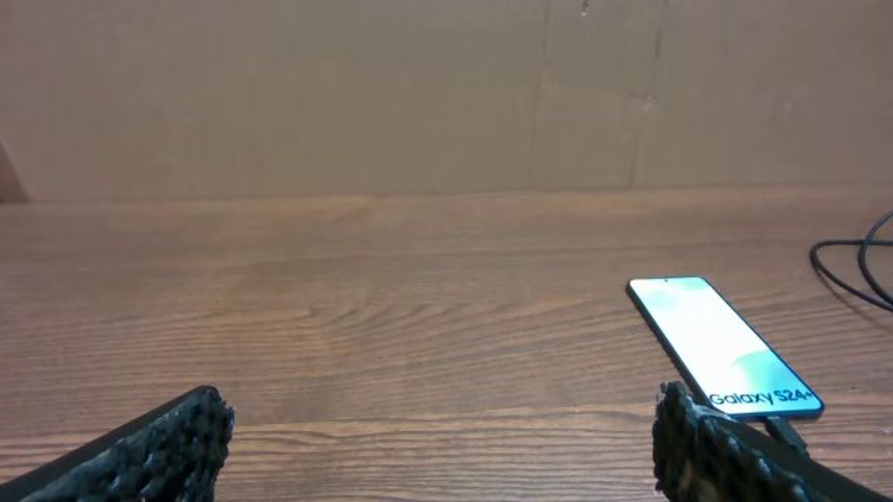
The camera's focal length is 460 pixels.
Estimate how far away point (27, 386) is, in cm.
32.5
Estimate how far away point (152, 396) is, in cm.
31.5
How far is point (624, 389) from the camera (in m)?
0.320
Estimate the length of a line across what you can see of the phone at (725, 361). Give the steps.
True span ≈ 15.4 cm
Endpoints: (645, 278), (777, 415)
Span in the image = sqrt((777 - 645)^2 + (415 - 278)^2) = 190 px
